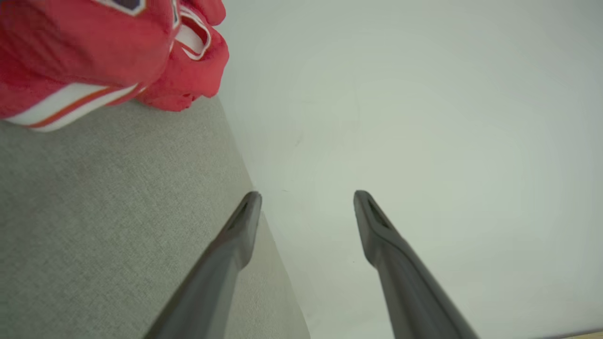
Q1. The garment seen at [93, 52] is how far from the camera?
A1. Close to 86 millimeters.

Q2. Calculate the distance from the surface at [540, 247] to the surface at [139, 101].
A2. Somewhere around 1184 millimeters.

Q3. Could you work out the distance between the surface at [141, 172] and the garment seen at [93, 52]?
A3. roughly 105 millimeters

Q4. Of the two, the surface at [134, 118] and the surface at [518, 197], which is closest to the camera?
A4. Looks like the surface at [134, 118].

